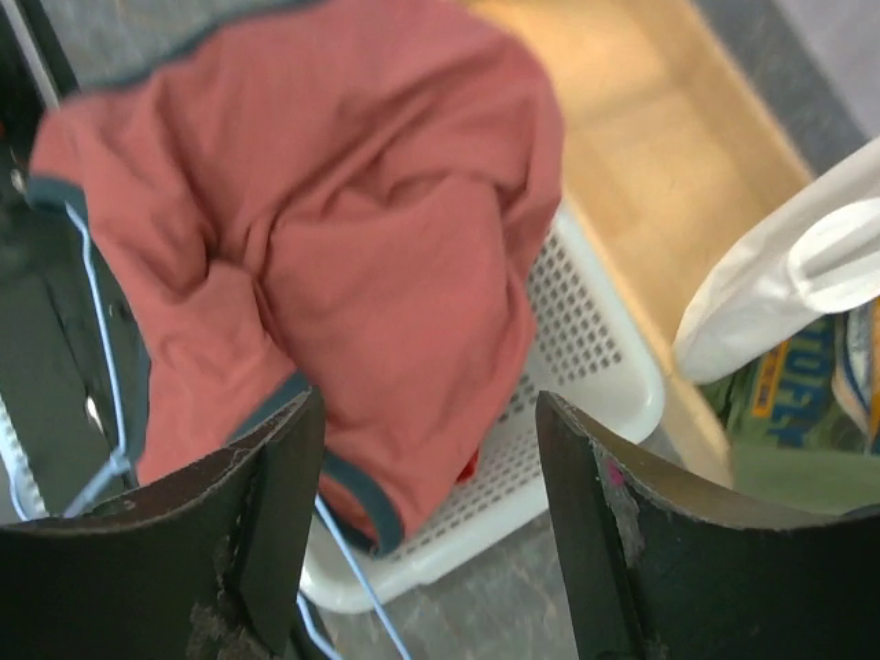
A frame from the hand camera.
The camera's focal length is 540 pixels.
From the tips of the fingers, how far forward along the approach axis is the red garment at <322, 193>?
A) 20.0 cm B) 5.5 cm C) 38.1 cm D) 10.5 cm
A
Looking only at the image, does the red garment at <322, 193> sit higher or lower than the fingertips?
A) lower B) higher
B
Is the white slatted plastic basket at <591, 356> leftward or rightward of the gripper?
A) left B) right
B
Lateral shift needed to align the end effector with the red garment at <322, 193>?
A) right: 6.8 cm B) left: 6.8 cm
B
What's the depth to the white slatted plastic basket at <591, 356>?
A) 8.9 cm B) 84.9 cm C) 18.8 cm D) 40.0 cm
D
